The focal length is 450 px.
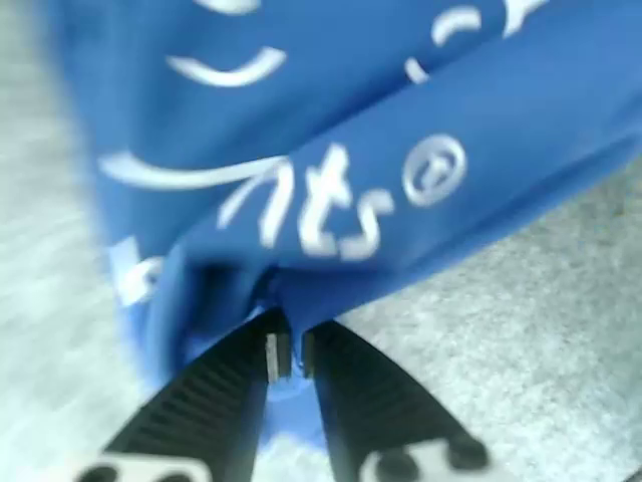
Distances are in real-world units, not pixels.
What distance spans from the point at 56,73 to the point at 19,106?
15 millimetres

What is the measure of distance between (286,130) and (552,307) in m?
0.117

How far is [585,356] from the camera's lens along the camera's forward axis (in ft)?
0.584

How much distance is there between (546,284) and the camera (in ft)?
0.534

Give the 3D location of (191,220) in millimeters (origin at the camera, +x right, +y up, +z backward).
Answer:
(-37, 7, -132)

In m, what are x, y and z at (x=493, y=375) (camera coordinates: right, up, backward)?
(0.069, -0.052, -0.180)

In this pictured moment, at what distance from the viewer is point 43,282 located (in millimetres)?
151

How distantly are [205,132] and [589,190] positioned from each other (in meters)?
0.121

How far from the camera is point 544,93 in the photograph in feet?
0.392

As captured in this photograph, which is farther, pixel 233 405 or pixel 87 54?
pixel 87 54

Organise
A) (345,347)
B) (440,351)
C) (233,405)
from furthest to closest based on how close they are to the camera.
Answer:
(440,351)
(345,347)
(233,405)

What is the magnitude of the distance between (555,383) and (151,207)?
166 mm

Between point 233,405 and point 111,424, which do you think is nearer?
point 233,405

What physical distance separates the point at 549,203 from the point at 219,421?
0.109m

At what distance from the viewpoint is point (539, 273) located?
0.160 metres

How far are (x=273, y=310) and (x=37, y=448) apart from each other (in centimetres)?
13.2

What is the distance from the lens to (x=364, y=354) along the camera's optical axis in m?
0.111

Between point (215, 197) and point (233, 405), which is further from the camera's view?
point (215, 197)

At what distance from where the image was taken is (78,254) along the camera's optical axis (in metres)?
0.147

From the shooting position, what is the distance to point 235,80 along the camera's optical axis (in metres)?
0.118

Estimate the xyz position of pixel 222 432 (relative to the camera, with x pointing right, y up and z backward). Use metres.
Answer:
(-0.018, -0.036, -0.087)

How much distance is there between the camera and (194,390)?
0.316ft

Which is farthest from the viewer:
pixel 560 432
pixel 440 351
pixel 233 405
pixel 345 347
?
pixel 560 432
